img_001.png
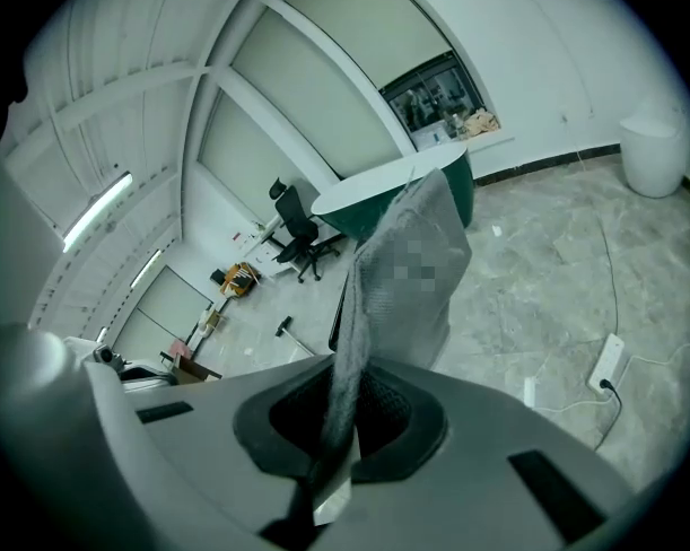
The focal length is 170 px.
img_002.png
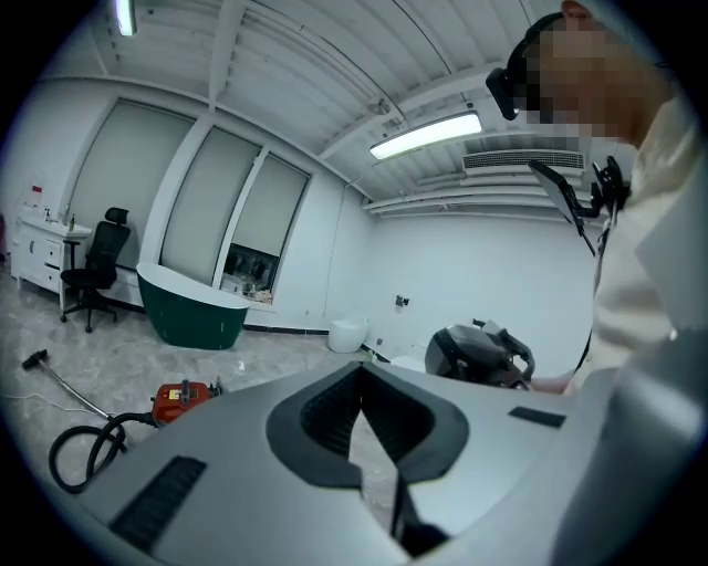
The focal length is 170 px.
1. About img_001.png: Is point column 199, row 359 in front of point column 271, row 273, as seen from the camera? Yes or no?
no
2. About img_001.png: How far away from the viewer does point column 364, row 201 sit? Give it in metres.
1.05 metres
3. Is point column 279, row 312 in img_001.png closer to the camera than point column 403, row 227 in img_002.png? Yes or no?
yes
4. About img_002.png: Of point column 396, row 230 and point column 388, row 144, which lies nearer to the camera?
point column 388, row 144
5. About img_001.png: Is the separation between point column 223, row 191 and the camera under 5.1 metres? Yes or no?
yes
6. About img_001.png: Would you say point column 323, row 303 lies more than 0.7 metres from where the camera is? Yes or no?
yes
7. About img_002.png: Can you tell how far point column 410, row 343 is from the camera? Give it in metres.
2.26 metres
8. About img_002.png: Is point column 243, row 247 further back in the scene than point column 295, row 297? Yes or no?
no
